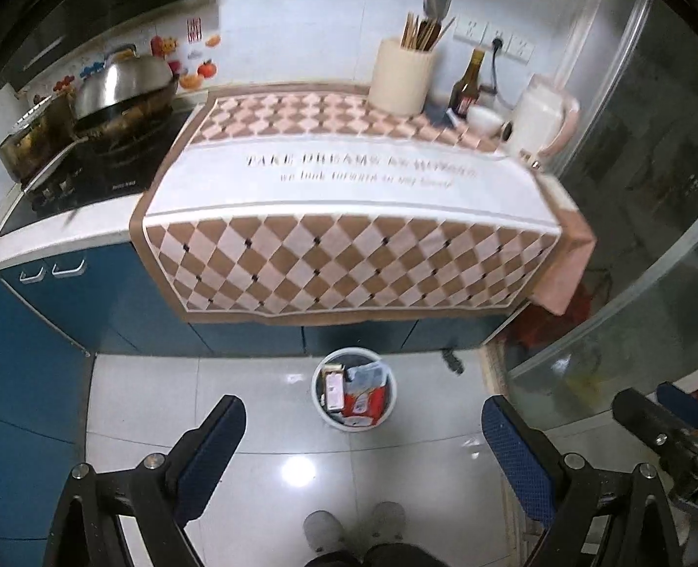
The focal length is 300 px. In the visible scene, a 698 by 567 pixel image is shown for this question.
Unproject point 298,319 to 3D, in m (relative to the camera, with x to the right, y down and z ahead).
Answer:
(-0.121, 0.086, 0.712)

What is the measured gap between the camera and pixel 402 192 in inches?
20.75

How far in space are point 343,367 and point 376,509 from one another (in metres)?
0.52

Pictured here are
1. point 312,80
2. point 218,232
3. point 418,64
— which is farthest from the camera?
point 312,80

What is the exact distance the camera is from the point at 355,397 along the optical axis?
86.0 cm

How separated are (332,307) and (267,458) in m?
0.66

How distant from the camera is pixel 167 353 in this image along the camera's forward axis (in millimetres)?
1029

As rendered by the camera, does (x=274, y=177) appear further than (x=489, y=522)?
No

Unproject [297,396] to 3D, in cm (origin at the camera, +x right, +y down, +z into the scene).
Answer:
(-19.6, 41.6, 105.5)

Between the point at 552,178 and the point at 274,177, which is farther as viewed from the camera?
the point at 552,178

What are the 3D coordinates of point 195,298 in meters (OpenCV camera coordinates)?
(-0.349, 0.027, 0.624)

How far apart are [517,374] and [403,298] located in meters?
0.72

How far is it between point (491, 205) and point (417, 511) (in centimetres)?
101.2

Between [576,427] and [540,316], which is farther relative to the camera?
[540,316]

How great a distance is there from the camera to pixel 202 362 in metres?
1.09

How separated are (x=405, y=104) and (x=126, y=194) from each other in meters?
0.72

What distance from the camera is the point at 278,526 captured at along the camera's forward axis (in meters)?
0.77

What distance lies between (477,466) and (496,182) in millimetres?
1012

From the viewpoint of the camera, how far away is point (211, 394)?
102.8cm

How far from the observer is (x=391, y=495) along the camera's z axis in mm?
863

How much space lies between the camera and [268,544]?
719mm

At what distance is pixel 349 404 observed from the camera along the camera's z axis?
0.84 metres

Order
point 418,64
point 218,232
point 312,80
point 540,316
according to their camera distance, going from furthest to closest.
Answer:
point 540,316 → point 312,80 → point 418,64 → point 218,232
